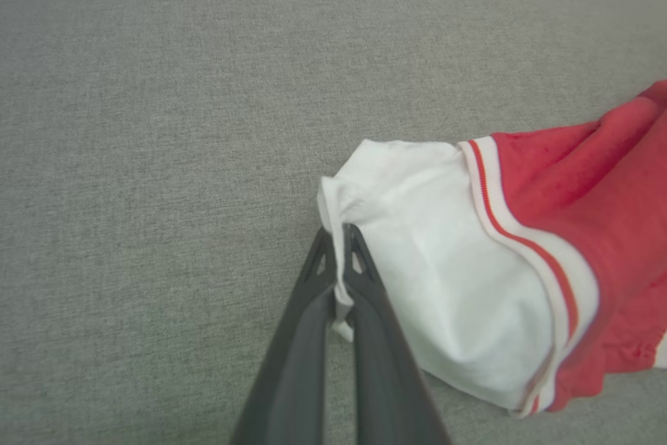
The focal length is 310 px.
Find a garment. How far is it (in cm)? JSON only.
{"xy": [600, 196], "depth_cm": 13.2}
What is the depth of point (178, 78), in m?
0.171
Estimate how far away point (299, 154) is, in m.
0.159
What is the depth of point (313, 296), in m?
0.075
